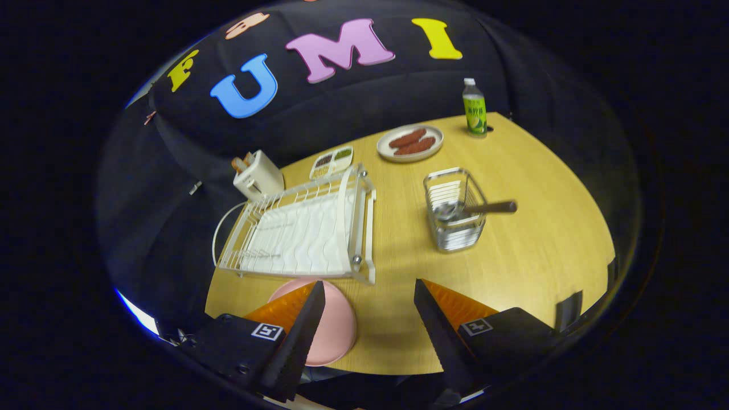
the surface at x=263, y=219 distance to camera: 20.7 in
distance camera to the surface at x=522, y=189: 11.1 in
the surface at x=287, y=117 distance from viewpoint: 24.3 in
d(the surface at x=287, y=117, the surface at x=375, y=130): 14.7 in
